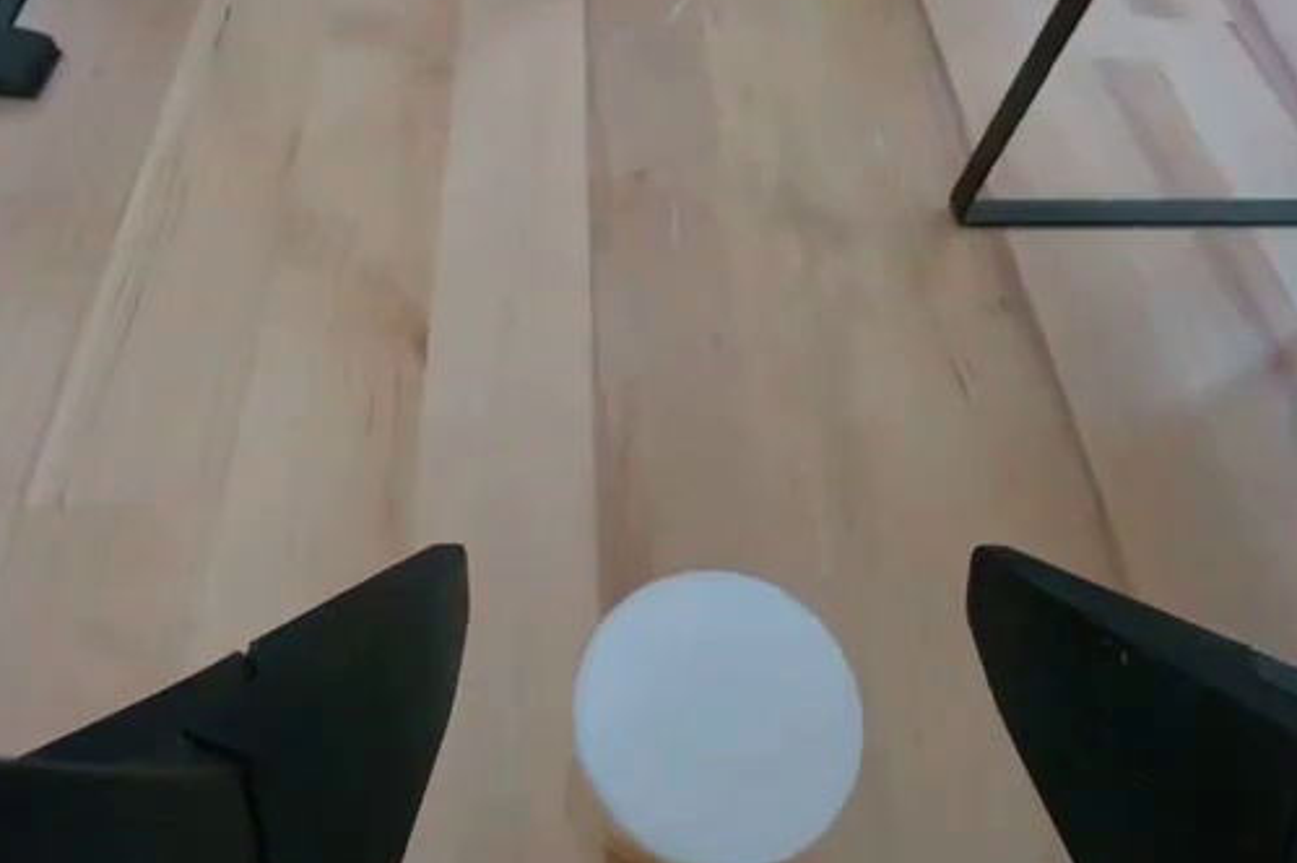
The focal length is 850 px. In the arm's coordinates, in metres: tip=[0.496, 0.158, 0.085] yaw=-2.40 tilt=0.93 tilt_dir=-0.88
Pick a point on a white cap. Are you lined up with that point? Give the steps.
White cap: pixel (718, 721)
Spot straight below the gripper: (704, 639)
Error right in the image ≈ 0.002 m
Error up in the image ≈ -0.013 m
Image right, in the arm's axes = (cos(yaw), sin(yaw)) = (cos(-2.40), sin(-2.40)) = (-0.737, -0.675)
Image up, in the arm's axes = (-sin(yaw), cos(yaw)) = (0.675, -0.737)
Move = error right × image right + error up × image up = 0.002 × (-0.737, -0.675) + (-0.013) × (0.675, -0.737) = (-0.010, 0.008) m
Goal = tip + move = (0.496, 0.158) + (-0.010, 0.008) = (0.486, 0.166) m
Distance to move = √((-0.010)² + 0.008²) = 0.013 m
Lined up (within 0.02 m)? 0.013 < 0.02, so yes
